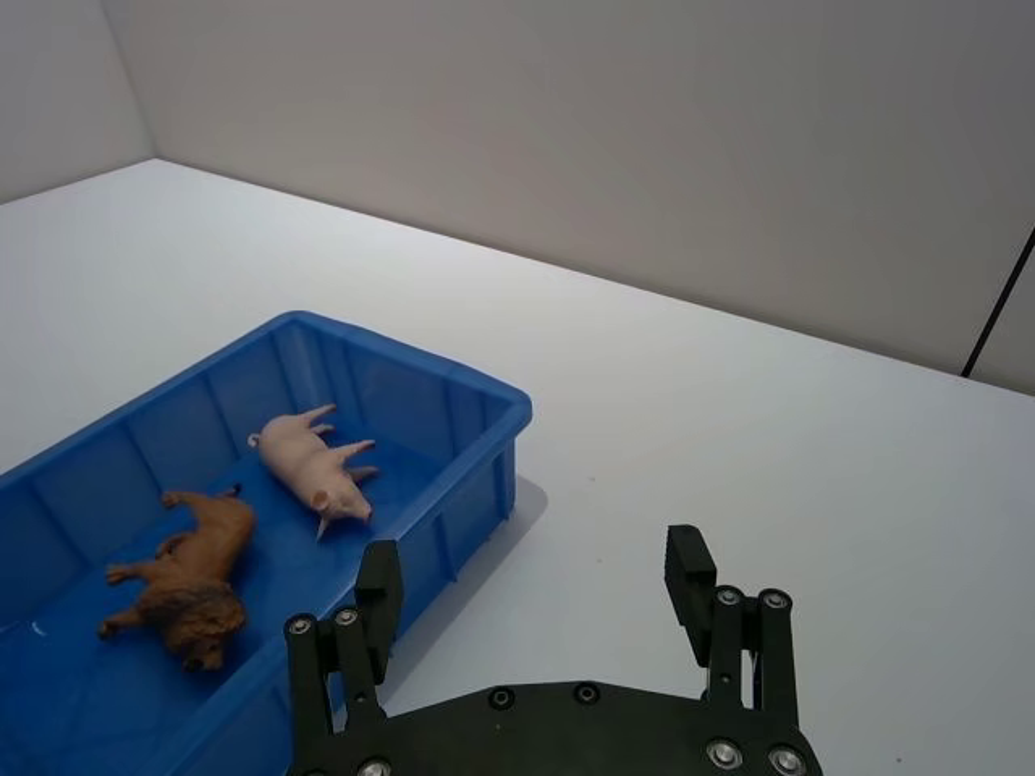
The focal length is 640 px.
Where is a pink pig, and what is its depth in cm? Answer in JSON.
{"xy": [293, 451], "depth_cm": 34.8}
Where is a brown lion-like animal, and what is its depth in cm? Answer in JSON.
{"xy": [188, 602], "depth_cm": 27.0}
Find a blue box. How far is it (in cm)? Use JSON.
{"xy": [114, 707], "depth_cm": 27.0}
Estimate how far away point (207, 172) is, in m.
0.853
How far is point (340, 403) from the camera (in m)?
0.402
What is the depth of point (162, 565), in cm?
28.8
